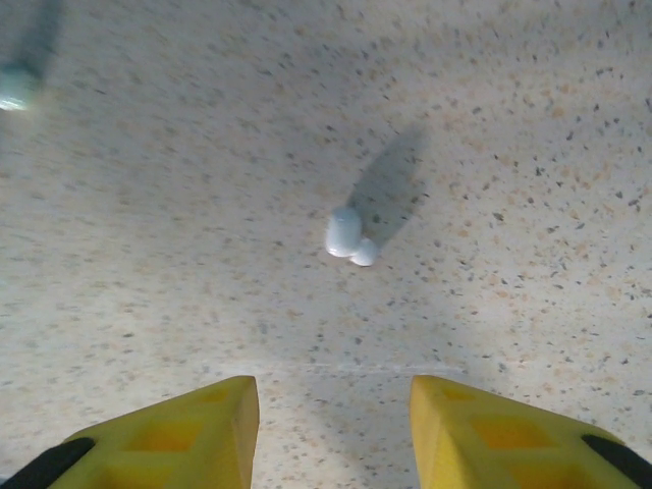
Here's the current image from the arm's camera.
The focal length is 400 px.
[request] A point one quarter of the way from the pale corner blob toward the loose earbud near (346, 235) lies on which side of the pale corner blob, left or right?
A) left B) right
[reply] B)
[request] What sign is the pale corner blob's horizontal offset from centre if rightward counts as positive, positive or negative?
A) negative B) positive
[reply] A)
